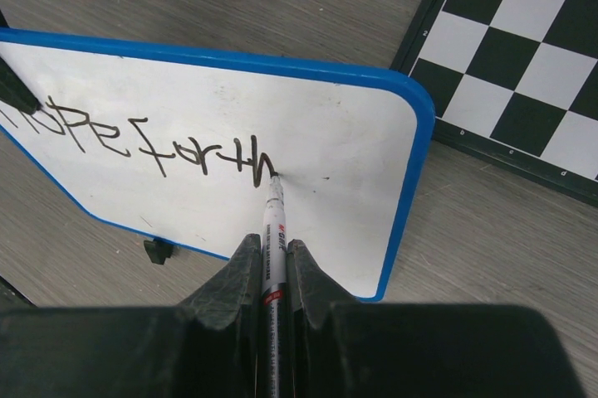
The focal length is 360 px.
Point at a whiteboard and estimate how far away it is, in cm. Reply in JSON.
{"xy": [334, 141], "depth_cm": 16.7}
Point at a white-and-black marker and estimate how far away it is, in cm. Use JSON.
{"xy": [273, 236], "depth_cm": 13.7}
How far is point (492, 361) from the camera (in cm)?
3.2
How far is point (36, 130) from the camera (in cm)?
25.1
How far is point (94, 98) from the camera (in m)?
0.198
